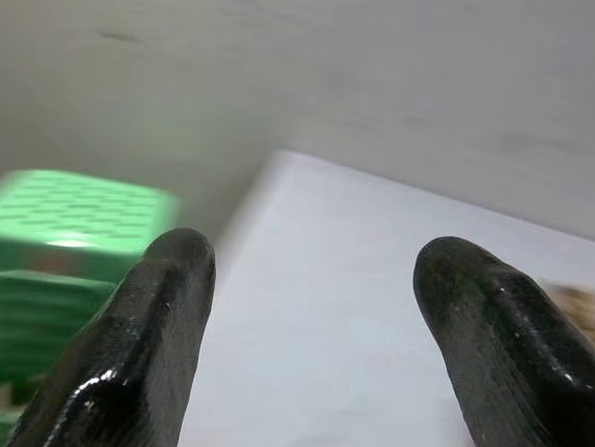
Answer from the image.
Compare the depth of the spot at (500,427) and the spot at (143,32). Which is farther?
The spot at (143,32)
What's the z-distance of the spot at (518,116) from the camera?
839 mm
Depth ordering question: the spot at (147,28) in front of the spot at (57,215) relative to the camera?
Nope
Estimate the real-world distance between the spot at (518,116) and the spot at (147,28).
734 mm
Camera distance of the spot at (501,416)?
68 mm
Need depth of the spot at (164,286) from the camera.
71 mm
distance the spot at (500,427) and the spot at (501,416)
2 mm
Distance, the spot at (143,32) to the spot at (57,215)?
390 mm
